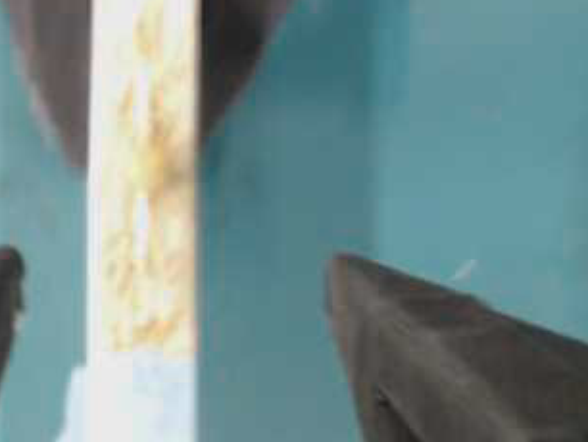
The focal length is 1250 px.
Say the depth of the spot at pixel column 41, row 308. 0.256 m.
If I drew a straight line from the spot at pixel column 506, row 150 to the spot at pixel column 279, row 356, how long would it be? 0.066 m.
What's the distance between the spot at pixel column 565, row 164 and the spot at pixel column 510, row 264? 0.025 m.
